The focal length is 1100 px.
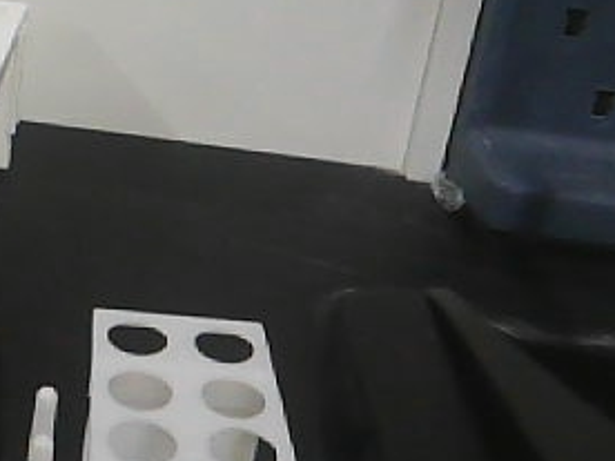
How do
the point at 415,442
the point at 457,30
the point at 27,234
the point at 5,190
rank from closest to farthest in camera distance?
1. the point at 415,442
2. the point at 27,234
3. the point at 5,190
4. the point at 457,30

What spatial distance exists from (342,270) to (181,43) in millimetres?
216

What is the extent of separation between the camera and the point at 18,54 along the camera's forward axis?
72.4cm

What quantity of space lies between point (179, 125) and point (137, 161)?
5.6cm

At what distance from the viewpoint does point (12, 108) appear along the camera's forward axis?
74.1 cm

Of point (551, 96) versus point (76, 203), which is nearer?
point (76, 203)

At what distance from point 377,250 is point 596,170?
17.0 centimetres

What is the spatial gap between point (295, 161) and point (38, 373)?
333 millimetres

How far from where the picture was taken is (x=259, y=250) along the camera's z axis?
705 mm

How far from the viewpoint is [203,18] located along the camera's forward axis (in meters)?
0.79

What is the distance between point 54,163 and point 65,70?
0.08 meters

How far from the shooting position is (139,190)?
2.441 feet

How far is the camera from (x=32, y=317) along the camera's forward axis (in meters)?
0.59

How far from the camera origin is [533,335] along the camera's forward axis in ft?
2.24

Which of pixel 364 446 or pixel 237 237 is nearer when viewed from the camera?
pixel 364 446

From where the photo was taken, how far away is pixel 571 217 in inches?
29.58

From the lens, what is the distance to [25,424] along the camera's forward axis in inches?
20.24

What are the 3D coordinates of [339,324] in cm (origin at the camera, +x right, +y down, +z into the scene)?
(0.3, 0.9, 11.0)

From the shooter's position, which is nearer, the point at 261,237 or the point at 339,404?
the point at 339,404

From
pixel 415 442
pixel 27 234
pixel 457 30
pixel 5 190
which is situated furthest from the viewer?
pixel 457 30

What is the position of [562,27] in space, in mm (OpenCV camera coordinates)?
(174, -140, 781)

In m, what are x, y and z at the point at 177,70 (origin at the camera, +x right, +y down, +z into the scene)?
(-0.095, -0.117, 0.805)

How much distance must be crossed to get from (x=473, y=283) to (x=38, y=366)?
0.29 metres
